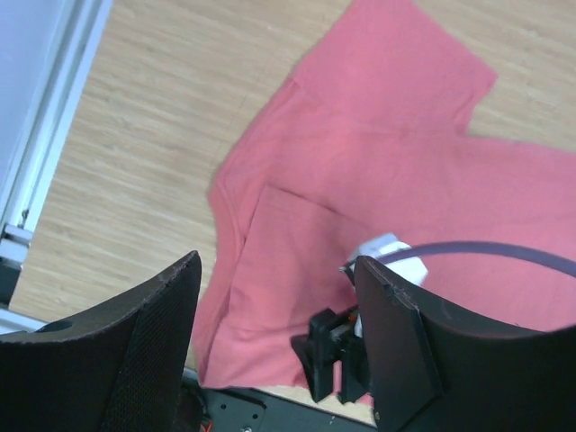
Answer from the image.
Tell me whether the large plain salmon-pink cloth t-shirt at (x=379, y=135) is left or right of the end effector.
Right
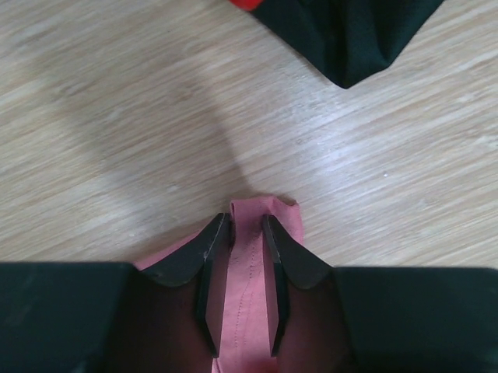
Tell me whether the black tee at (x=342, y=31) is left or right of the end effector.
Right
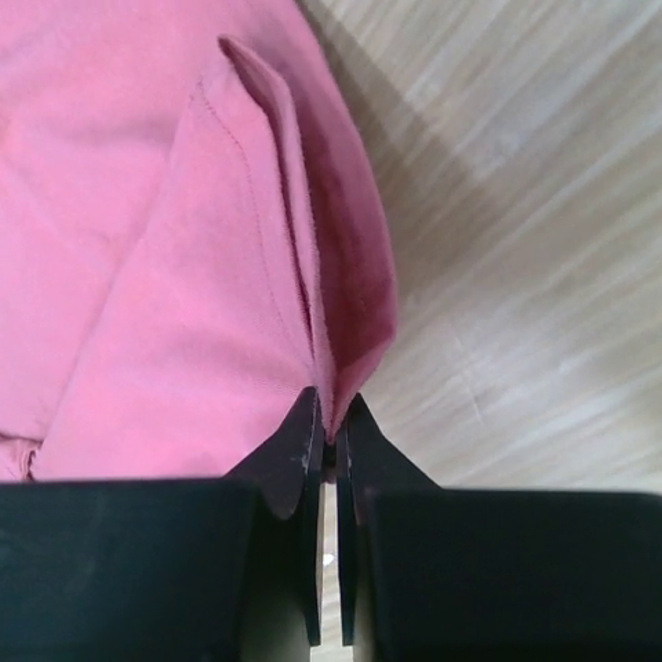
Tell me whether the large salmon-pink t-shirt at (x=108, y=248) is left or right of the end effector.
Left
